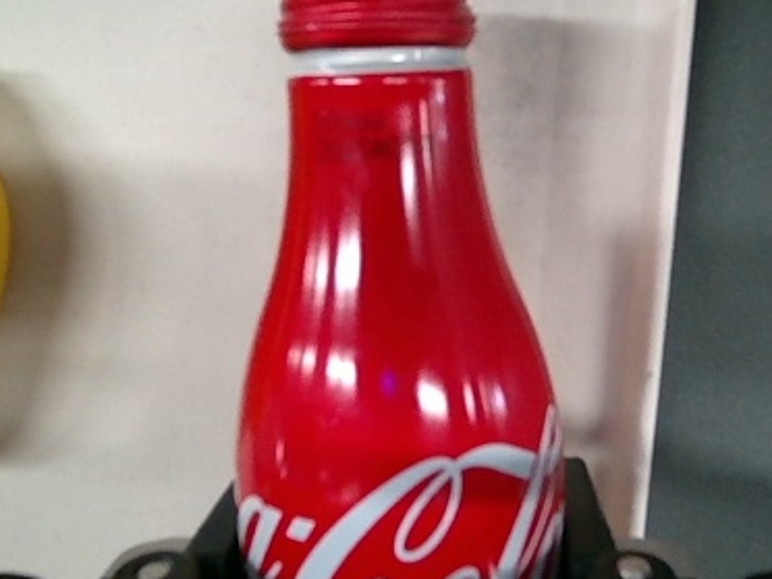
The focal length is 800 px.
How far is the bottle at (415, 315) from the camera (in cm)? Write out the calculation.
Real size ≈ 3.6 cm
Opposite edges: (262, 315), (526, 315)
Apparent size = 526 - 262 = 264 px
Depth = focal length × real size / apparent size = 800 × 3.6 / 264 = 10.9 cm
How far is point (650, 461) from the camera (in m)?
0.175
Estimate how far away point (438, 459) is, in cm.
10.0
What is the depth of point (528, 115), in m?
0.173
